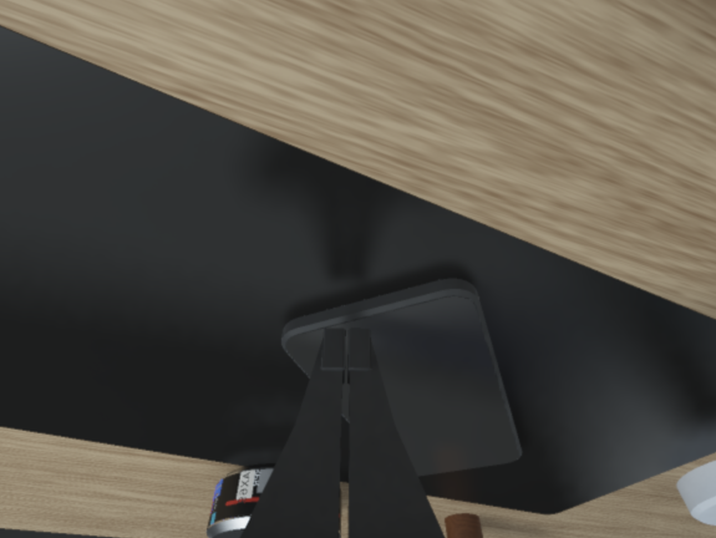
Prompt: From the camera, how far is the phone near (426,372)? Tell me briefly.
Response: 6.9 in, roughly.

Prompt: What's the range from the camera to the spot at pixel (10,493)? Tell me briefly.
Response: Depth: 11.7 in.

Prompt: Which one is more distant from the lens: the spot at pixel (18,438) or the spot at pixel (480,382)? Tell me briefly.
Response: The spot at pixel (18,438) is further away.

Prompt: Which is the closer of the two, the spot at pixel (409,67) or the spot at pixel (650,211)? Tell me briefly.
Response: That's the spot at pixel (409,67).

